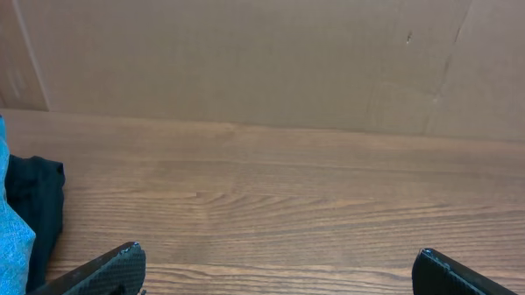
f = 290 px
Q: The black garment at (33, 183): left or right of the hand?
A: Pretty sure it's left.
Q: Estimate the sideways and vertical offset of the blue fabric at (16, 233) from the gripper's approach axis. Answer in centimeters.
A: Go 19.6 centimeters to the left and 7.0 centimeters down.
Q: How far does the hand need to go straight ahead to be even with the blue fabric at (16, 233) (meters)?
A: Looks like 0.092 meters.
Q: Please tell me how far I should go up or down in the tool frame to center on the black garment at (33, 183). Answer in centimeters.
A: Move 8.1 centimeters down.
